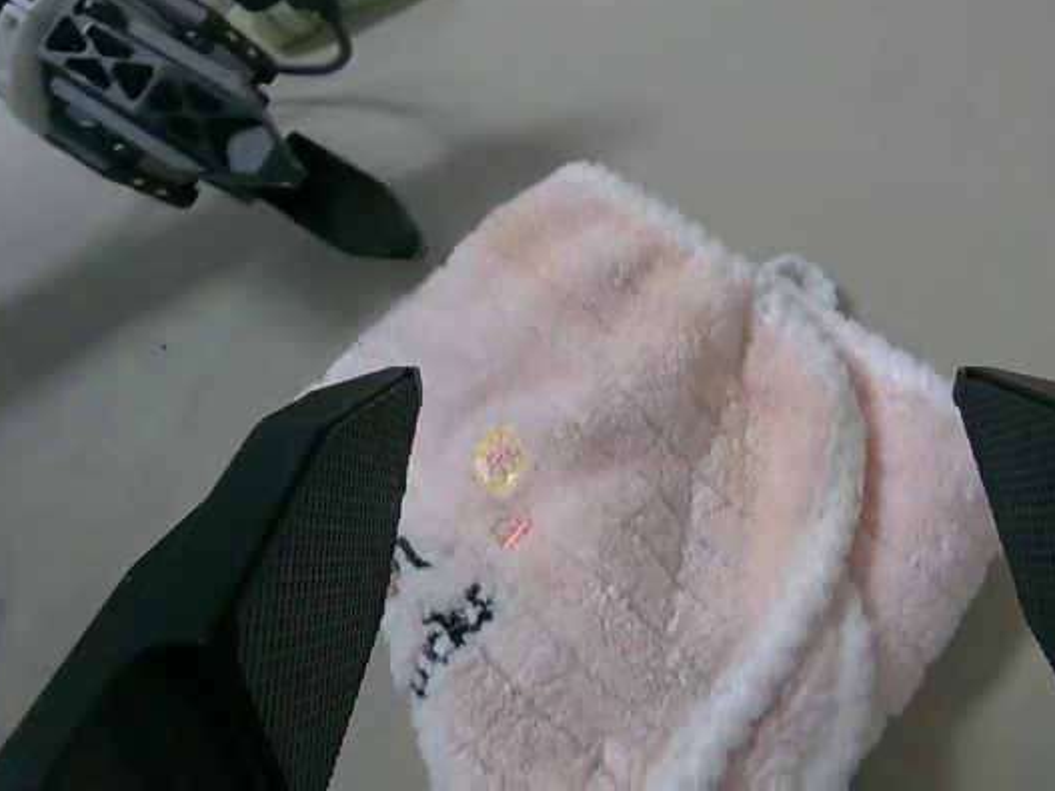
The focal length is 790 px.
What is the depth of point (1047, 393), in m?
0.09
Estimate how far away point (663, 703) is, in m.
0.15
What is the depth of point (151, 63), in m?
0.24
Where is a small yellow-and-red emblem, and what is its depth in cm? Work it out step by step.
Pixel: (499, 457)
Edges: (477, 482), (519, 441)
Apparent span = √((519 - 477)² + (482 - 441)²) = 59 px
Actual span ≈ 1.4 cm
Distance = focal length · actual span / apparent span = 790 · 1.4 / 59 = 18.7 cm
